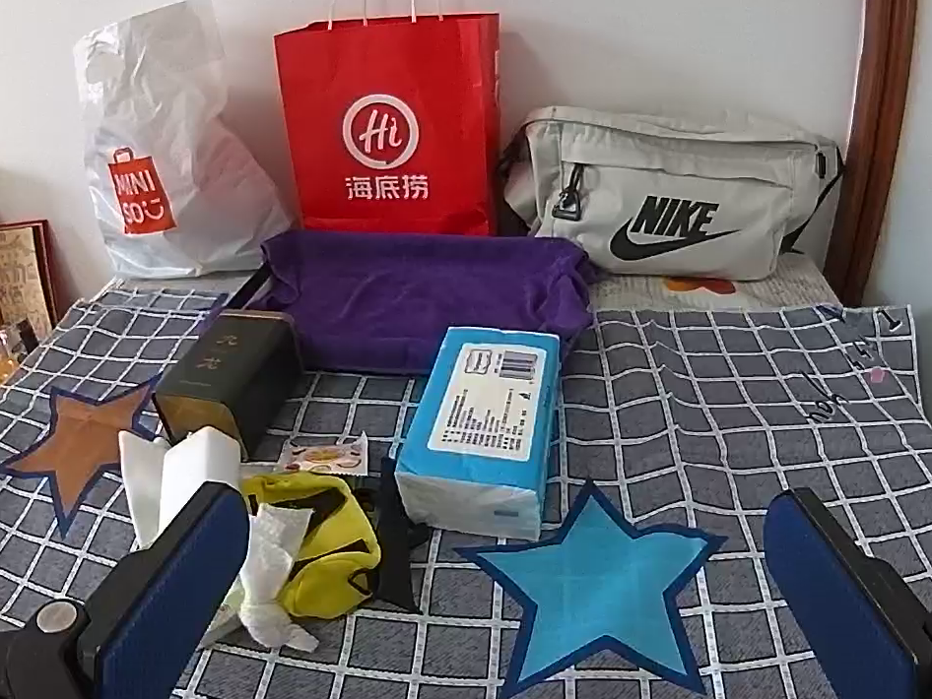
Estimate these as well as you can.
1. Would light from a torch held at the yellow pouch have to travel right or left across the picture to reach the blue tissue pack?
right
2. If the photo is cropped starting at the upper edge, would the blue tissue pack be removed before the blue star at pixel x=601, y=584?
yes
3. If the blue tissue pack is nudged a bit to the left in the camera view, does the horizontal gap between it and the yellow pouch shrink?
yes
4. Which side of the photo, top or bottom, should a crop start from so that the blue tissue pack disappears before the yellow pouch?
top
